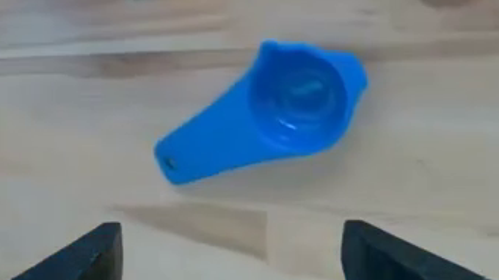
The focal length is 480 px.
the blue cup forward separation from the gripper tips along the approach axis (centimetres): 14.5
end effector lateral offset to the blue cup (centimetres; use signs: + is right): +3.0
